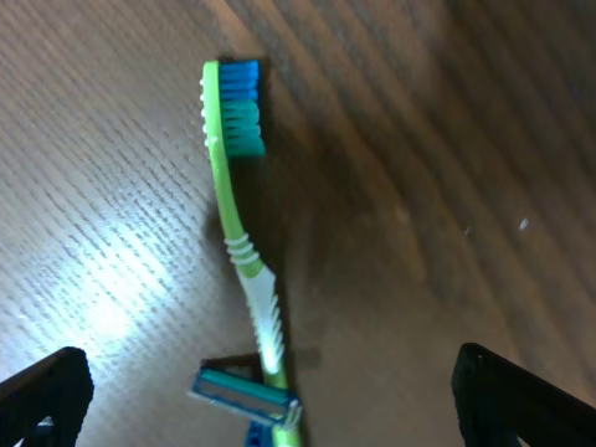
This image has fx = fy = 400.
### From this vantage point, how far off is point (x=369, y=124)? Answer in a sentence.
Point (x=369, y=124) sits 137 mm from the camera.

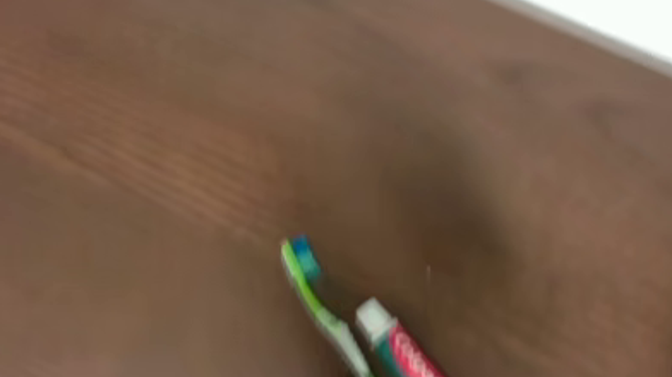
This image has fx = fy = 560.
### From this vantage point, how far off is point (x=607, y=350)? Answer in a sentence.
Point (x=607, y=350) sits 371 mm from the camera.

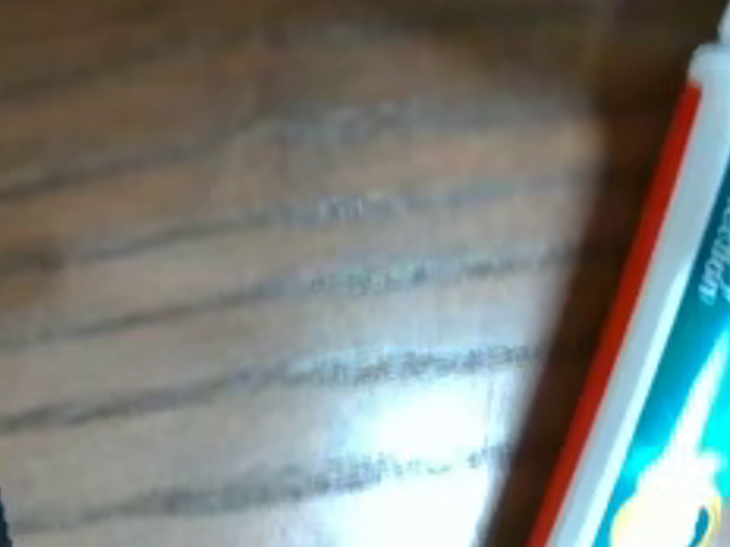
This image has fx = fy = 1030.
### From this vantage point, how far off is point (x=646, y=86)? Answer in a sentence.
Point (x=646, y=86) sits 129 mm from the camera.

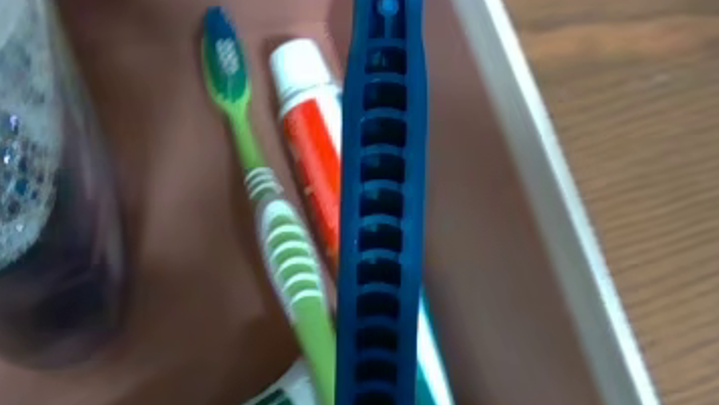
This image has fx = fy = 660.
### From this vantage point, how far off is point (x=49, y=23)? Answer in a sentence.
Point (x=49, y=23) sits 104 mm from the camera.

